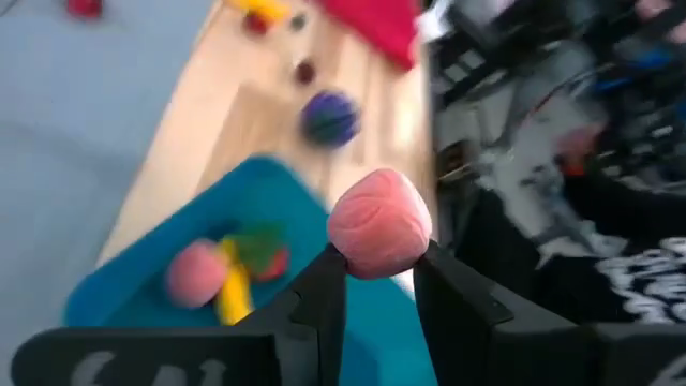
Taking depth into account, what's the distance between the surface at (355, 366) and the surface at (152, 247)?
~163 mm
Which is at a greater distance from the camera, the surface at (152, 247) or the surface at (306, 210)?
the surface at (306, 210)
Say whether the surface at (355, 366) sits closer to the lens than the surface at (73, 285) does. Reply YES or NO.
NO
